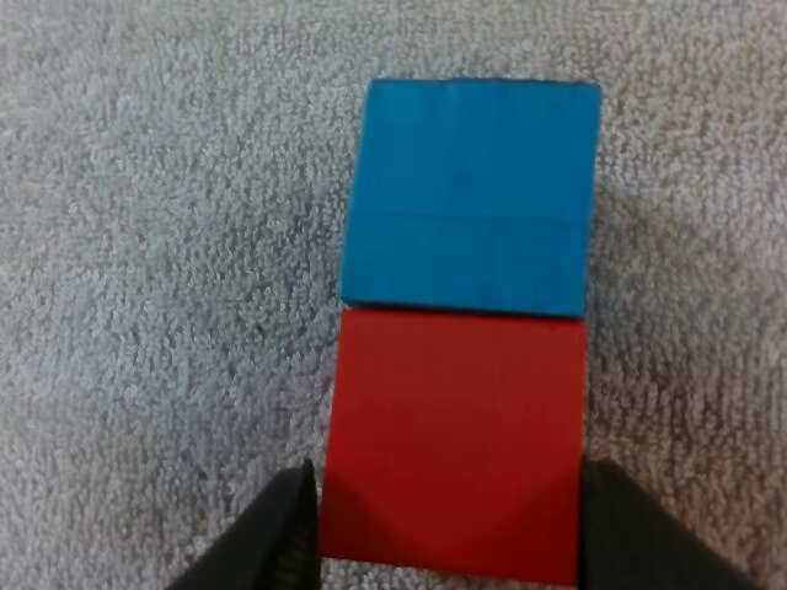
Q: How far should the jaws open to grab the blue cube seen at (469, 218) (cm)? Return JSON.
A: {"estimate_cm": 3.9}
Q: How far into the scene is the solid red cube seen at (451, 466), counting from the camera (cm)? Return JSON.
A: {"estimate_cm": 11.5}
